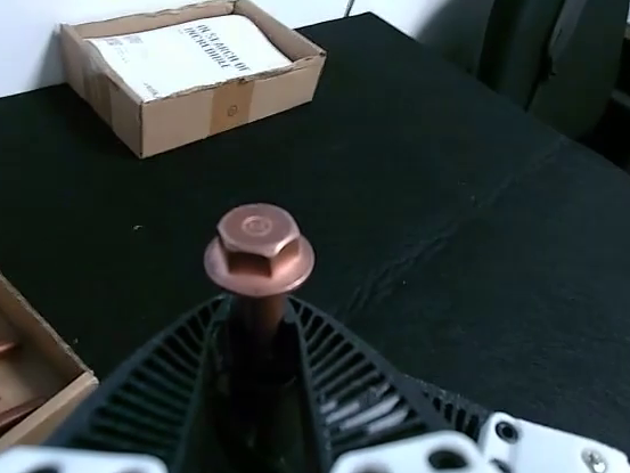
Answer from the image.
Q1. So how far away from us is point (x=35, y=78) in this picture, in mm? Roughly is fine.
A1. around 393 millimeters

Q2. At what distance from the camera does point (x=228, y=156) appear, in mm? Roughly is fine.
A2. around 406 millimeters

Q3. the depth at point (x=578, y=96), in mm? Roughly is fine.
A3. around 950 millimeters

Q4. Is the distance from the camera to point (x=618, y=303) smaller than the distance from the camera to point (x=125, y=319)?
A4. no

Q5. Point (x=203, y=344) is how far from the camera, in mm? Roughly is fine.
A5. around 106 millimeters

